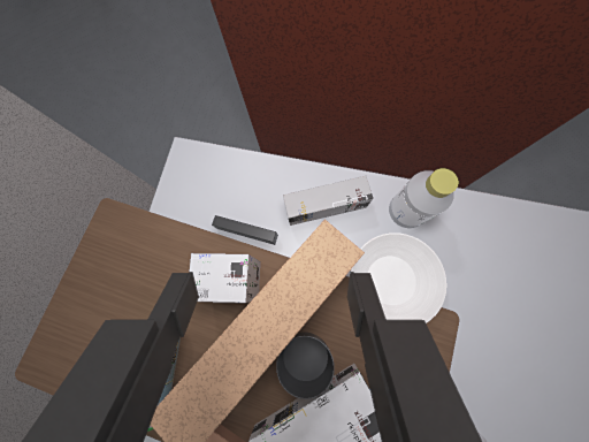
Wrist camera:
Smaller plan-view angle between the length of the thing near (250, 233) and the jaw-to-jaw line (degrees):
16
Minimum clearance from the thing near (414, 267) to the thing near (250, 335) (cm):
0.7
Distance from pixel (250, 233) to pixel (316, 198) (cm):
10.5
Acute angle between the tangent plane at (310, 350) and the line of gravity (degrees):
90
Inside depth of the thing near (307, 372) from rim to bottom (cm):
5.1
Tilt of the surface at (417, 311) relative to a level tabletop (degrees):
49
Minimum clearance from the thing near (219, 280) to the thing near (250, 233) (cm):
2.9
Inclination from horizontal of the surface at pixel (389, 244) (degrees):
49
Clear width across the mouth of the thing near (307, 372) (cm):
6.5
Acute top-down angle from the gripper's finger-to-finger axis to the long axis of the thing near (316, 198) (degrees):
13
